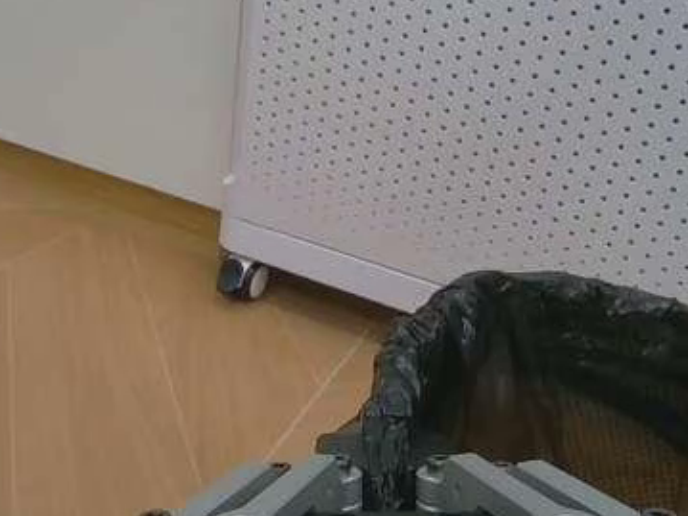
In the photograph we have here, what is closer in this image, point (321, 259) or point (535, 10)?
point (535, 10)

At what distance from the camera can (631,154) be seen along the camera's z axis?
24.99 inches

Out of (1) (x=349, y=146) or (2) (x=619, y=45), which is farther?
(1) (x=349, y=146)

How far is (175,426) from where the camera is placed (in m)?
0.672

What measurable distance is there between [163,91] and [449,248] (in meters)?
0.371

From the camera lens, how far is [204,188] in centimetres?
88.3

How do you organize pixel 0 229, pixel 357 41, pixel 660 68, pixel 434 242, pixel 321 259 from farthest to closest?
pixel 0 229 > pixel 321 259 > pixel 434 242 > pixel 357 41 > pixel 660 68

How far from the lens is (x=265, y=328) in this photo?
0.822 m

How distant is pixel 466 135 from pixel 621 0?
16.8 cm

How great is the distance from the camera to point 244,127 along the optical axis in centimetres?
77.1

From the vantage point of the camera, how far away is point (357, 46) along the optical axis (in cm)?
69.1

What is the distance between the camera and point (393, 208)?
0.742 m

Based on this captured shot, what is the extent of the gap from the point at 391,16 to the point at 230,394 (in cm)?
37.9

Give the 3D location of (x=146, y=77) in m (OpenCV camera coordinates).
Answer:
(-0.222, -0.202, 0.851)

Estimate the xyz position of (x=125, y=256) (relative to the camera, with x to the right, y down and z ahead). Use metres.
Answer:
(-0.265, -0.002, 0.914)

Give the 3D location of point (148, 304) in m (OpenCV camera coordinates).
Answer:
(-0.217, 0.051, 0.836)

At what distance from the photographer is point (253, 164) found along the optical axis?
2.572 ft

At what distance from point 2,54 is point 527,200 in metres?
0.656

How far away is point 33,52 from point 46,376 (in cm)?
41.5

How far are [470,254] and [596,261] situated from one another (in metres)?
0.117

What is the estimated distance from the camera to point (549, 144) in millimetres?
659

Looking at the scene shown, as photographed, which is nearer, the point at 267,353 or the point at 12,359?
the point at 12,359

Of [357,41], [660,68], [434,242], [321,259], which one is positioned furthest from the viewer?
[321,259]
